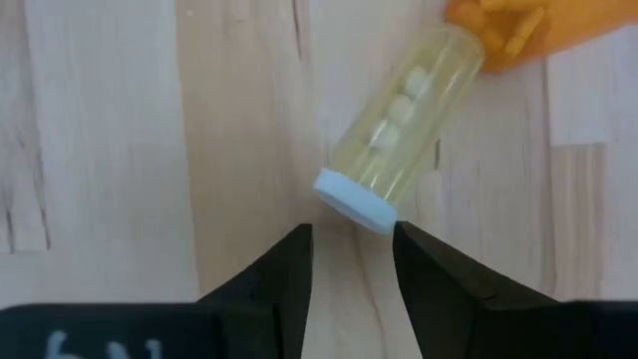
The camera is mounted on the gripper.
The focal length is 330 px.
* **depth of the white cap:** 9.0 cm
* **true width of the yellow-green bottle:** 2.7 cm
